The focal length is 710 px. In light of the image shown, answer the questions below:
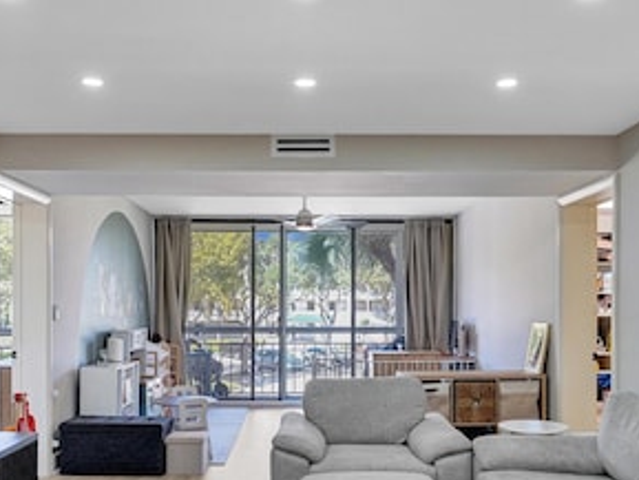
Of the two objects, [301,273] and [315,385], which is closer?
[315,385]

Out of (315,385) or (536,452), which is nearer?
(536,452)

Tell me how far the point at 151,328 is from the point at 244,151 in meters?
5.48

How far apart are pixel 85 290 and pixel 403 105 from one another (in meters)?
4.02

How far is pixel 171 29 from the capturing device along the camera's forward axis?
3.01 metres

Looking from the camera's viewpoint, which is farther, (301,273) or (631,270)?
(301,273)

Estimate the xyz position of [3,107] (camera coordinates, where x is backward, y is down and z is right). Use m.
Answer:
(-4.16, -0.77, -1.86)

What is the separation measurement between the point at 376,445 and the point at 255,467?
1793 mm

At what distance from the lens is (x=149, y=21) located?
9.59 feet

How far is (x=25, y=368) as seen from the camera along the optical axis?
5.70m

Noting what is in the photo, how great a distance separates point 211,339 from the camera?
32.7 ft

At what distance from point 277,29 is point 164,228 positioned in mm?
7251

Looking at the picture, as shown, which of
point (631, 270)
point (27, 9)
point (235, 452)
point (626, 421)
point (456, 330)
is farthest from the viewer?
point (456, 330)

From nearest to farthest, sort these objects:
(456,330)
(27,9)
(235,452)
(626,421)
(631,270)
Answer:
1. (27,9)
2. (626,421)
3. (631,270)
4. (235,452)
5. (456,330)

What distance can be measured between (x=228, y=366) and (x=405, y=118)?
6370 millimetres

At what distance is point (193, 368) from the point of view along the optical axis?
9.94m

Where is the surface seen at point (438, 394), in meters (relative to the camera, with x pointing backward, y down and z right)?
(-6.48, 1.44, 1.10)

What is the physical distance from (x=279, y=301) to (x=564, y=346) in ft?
16.4

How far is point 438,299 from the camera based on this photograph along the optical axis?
32.8 feet

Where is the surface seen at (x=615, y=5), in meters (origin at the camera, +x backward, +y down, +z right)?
(-2.82, -0.89, 1.13)

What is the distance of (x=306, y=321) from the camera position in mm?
10069

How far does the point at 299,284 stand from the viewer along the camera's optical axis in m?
10.1

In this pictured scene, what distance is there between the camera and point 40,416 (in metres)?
5.64
